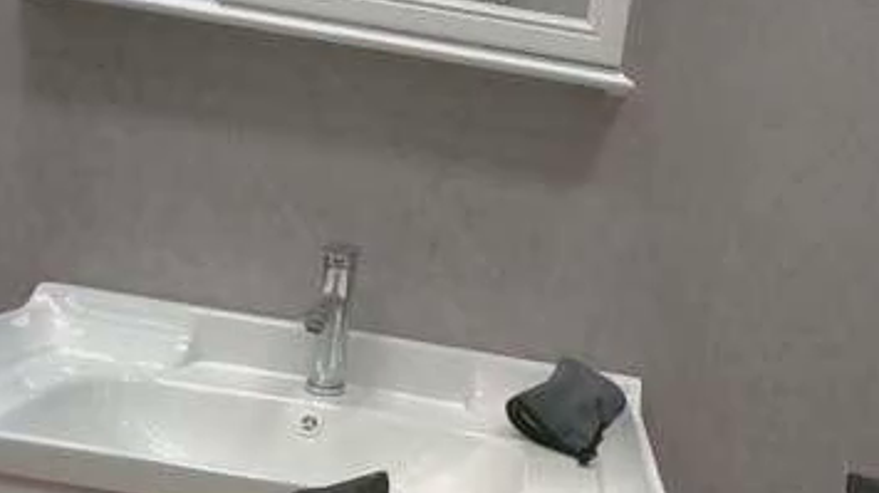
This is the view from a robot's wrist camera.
narrower than 6 inches, the towel? Answer yes or no. yes
Estimate, in the real 3D scene, the distance from the washbasin to the faucet. about 11.3 inches
Depth of the towel from the viewer? about 42.6 inches
